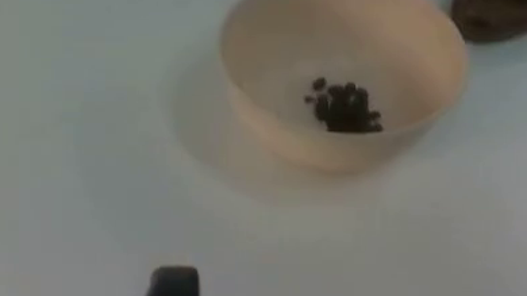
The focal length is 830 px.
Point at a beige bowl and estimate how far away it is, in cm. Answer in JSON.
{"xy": [342, 29], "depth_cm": 55.4}
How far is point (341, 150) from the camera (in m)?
0.456
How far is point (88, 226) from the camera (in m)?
0.483
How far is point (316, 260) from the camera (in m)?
0.467
